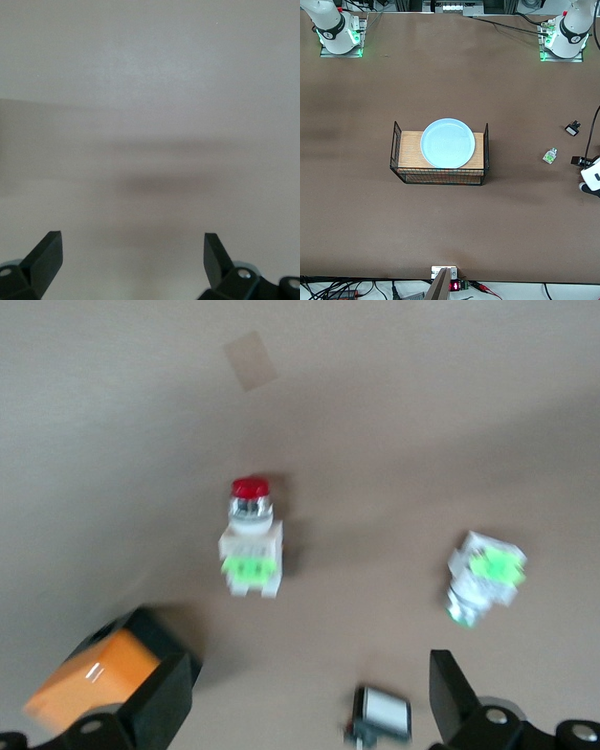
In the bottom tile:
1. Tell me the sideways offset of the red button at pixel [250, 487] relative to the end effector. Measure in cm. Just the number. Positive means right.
-4.5
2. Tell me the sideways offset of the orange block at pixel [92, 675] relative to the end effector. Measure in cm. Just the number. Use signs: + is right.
-15.1
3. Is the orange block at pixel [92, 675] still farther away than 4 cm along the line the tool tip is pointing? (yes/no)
Yes
